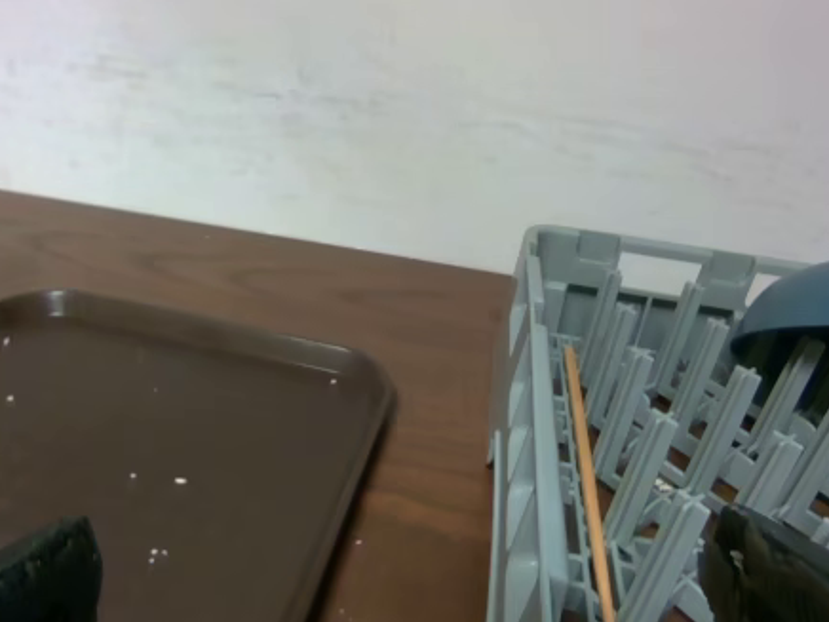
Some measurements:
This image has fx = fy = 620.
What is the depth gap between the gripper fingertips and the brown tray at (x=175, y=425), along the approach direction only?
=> 9.5 inches
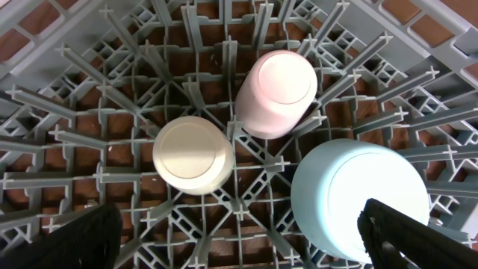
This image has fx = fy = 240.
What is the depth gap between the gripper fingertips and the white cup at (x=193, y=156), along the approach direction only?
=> 3.6 inches
